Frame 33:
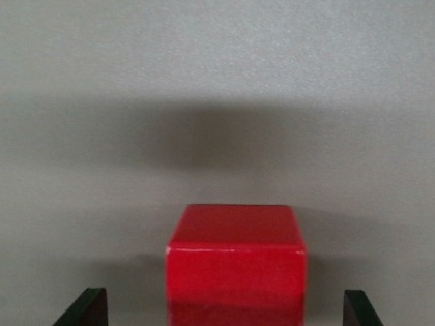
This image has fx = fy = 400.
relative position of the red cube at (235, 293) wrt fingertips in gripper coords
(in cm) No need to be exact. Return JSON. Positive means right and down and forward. {"right_cm": 0, "down_cm": -1, "forward_cm": -2}
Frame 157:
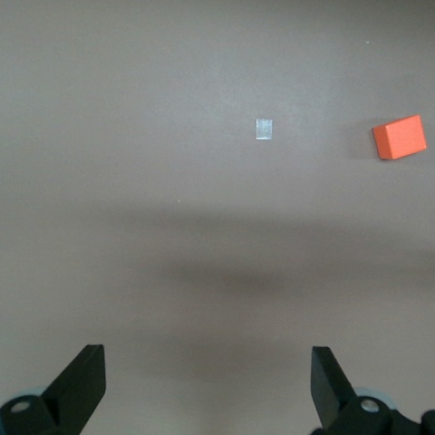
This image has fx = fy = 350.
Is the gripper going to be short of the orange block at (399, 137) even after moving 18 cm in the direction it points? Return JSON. {"value": true}
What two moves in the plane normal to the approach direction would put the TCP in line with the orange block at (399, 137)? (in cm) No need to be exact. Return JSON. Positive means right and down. {"right_cm": 24, "down_cm": -15}
